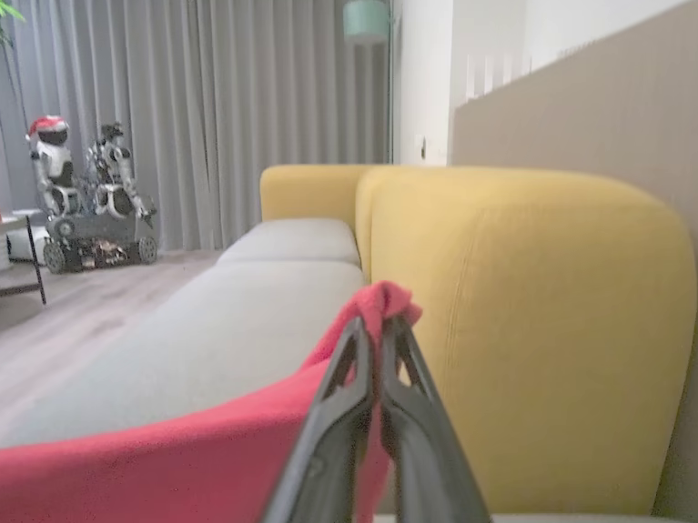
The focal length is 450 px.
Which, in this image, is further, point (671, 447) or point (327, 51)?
point (327, 51)

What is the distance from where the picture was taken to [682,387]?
47.7cm

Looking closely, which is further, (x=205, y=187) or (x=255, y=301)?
(x=205, y=187)

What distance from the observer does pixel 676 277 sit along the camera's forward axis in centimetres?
45.0

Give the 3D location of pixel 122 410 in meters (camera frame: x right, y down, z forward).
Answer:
(-0.316, 0.209, 0.626)

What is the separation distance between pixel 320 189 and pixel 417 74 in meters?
0.859

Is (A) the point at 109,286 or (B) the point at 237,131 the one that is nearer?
(A) the point at 109,286

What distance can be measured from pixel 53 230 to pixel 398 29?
2661mm

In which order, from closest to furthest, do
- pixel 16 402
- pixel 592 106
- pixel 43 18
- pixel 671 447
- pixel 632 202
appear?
pixel 632 202 → pixel 671 447 → pixel 592 106 → pixel 16 402 → pixel 43 18

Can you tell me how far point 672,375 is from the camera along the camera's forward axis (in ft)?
1.537

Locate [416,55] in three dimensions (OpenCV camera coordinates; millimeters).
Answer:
(362, -1101, 2462)

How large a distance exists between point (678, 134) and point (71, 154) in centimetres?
403.1

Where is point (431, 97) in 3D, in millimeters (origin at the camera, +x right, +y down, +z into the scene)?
(373, -732, 2052)

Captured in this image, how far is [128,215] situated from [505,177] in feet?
10.616

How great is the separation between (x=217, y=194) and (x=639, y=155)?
3.420 meters

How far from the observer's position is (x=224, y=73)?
353.1cm

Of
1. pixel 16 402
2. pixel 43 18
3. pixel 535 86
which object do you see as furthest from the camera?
pixel 43 18

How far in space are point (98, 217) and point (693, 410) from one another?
3.437 meters

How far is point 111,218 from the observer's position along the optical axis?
3.206 m

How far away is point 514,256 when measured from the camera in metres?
0.453

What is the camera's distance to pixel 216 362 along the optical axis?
0.745 meters

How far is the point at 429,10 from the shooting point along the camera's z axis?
210.5 cm

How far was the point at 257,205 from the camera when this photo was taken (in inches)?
146.25
